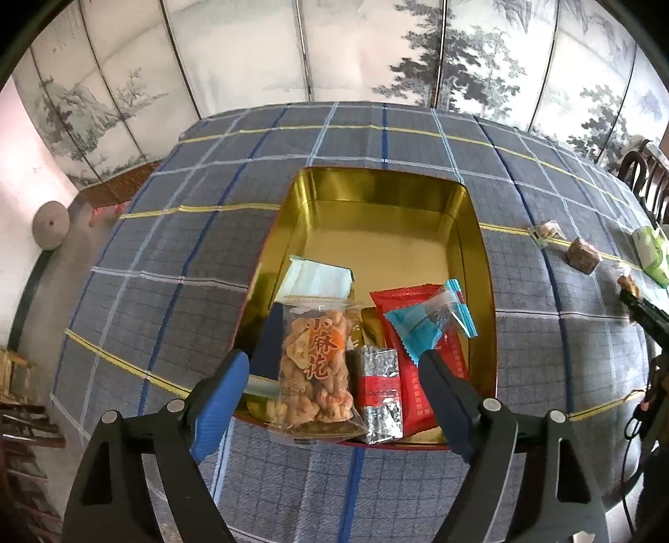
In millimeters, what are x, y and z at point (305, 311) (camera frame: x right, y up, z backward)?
(-18, -18, -169)

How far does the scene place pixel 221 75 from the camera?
696 mm

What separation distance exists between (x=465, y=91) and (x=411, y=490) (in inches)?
44.09

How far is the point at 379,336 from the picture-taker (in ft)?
0.604

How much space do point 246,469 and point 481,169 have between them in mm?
460

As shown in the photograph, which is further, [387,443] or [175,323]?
[175,323]

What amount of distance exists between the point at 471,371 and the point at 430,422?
0.062m

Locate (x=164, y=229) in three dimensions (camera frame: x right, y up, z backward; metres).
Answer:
(-0.230, 0.075, -0.292)

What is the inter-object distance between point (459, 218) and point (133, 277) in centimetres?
39.3

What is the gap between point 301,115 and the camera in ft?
1.400

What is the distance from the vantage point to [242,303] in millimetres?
228

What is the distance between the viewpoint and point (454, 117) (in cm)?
41.1

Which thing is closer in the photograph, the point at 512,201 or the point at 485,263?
the point at 485,263

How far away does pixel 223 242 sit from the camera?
268 millimetres

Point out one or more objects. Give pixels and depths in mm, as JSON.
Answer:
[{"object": "pale packet", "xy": [320, 280], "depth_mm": 205}, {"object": "gold tin box", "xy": [418, 209], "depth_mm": 270}, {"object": "teal packet", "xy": [422, 326], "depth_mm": 151}, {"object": "silver packet", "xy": [381, 393], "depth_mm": 138}]

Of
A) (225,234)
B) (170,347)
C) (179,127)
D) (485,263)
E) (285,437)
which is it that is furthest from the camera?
(179,127)

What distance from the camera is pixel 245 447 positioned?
0.164 m

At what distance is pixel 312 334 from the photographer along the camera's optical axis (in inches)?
5.93
